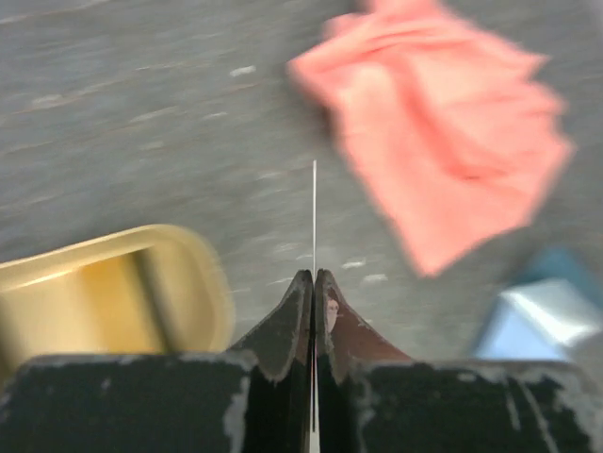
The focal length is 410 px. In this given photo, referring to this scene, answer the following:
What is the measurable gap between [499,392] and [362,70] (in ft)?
1.16

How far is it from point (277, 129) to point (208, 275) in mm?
145

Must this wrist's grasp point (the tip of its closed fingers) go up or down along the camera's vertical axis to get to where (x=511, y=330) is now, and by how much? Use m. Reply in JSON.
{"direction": "down", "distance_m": 0.085}

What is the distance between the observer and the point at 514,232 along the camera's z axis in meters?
0.45

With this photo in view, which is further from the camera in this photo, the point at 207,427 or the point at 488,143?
the point at 488,143

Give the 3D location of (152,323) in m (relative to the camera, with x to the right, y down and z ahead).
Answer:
(-0.107, 0.069, 0.296)

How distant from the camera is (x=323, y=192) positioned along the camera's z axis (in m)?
0.37

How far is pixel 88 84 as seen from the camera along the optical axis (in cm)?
32.4

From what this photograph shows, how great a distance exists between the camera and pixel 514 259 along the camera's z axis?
0.44 meters

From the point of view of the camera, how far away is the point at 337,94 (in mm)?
338

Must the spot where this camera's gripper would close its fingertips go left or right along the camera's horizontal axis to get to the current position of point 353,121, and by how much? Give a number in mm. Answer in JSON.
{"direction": "right", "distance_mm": 42}

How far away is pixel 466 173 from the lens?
1.324 feet

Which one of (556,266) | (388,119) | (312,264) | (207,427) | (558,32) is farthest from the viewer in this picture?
(558,32)

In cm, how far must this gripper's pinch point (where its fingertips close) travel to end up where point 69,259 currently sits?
20.0

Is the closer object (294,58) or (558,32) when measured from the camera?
(294,58)

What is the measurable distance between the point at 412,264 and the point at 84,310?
10.89 inches

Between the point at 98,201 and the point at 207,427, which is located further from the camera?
the point at 98,201

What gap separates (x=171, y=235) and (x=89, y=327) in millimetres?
83

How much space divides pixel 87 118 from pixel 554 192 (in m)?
0.50

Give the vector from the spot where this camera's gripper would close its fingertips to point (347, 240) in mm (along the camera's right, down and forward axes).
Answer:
(37, -7, 222)

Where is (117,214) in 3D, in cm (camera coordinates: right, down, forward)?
(-13.7, -0.9, 31.0)

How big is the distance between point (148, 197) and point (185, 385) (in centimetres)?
31.0

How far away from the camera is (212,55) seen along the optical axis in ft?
1.20

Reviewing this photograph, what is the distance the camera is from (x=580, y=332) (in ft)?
1.37

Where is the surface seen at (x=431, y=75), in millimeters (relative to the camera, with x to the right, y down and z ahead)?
(122, -141, 377)

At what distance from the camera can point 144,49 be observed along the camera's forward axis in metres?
0.35

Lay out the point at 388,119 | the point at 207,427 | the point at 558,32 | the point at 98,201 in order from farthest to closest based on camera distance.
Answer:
1. the point at 558,32
2. the point at 388,119
3. the point at 98,201
4. the point at 207,427
